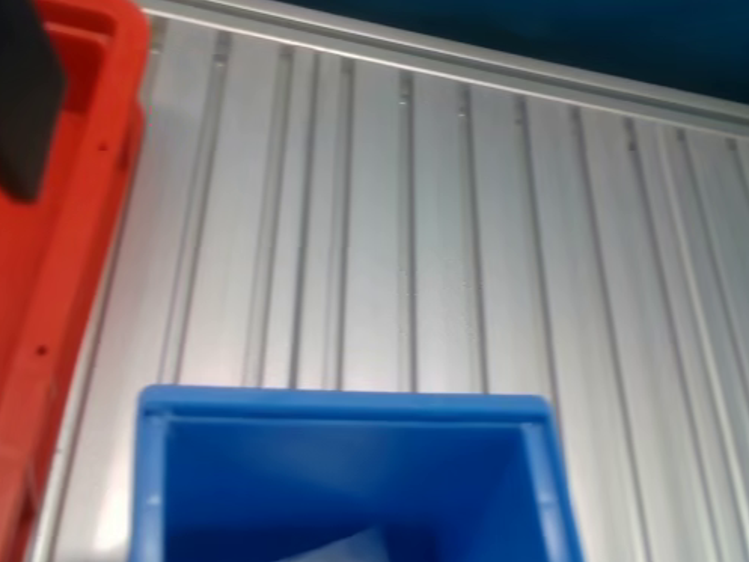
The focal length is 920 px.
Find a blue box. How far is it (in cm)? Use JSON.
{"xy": [255, 478], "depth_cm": 35.3}
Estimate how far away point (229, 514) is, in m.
0.384
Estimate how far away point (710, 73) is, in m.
0.746
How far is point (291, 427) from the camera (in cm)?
32.1
